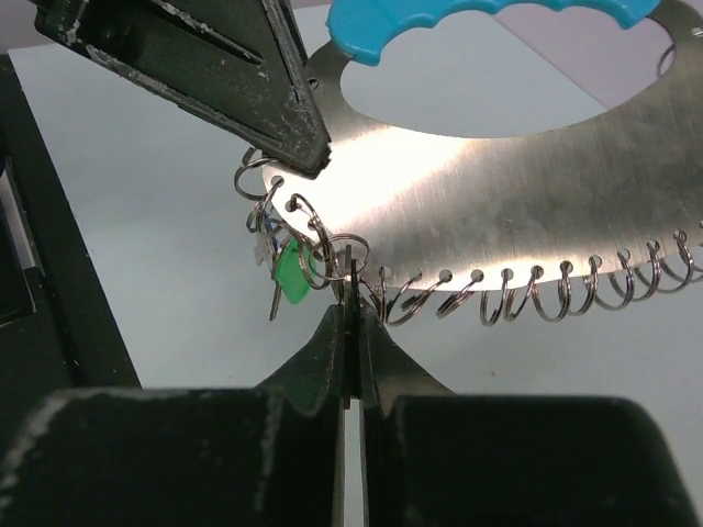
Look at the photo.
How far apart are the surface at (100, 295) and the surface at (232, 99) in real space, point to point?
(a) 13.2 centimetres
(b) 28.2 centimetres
b
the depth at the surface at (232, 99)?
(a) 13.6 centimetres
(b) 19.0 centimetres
a
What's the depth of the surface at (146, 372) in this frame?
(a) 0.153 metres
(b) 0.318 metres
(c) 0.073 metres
b
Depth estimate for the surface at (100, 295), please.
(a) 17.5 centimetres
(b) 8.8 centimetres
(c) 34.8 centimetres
c
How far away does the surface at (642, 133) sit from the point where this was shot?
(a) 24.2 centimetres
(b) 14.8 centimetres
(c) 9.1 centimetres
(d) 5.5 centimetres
b
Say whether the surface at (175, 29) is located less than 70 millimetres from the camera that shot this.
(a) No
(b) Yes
a
